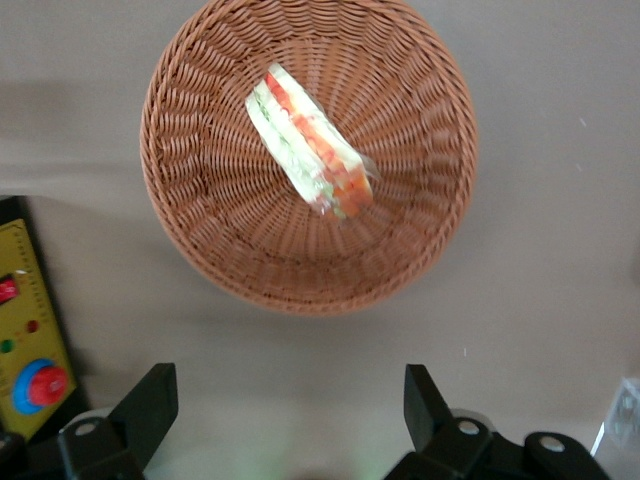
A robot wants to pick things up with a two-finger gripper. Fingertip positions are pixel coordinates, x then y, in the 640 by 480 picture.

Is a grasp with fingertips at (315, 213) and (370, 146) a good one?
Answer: Yes

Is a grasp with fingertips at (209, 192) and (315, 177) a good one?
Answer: No

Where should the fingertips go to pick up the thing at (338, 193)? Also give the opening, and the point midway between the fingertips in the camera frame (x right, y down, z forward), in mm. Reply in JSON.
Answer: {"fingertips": [[283, 181], [348, 124]], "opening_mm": 64, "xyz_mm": [-6, -68, 289]}

